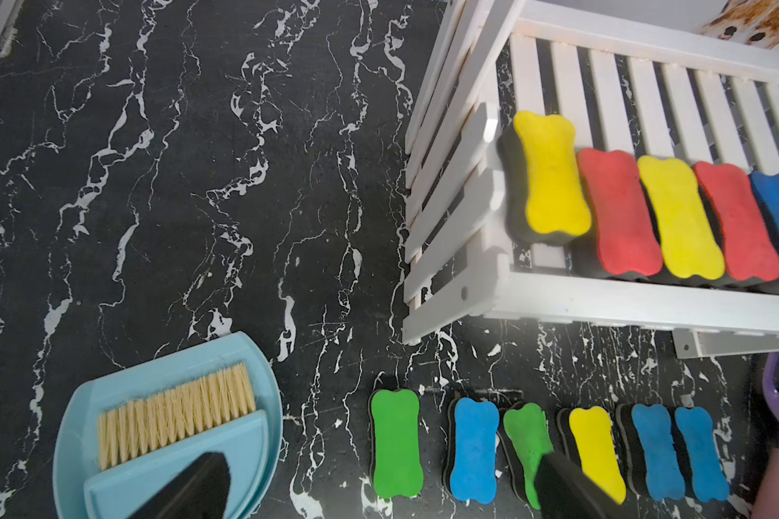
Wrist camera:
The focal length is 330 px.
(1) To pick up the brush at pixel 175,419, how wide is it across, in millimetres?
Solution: 37 millimetres
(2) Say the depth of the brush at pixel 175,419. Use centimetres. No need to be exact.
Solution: 24 centimetres
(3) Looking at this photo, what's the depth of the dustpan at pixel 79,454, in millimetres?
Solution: 227 millimetres
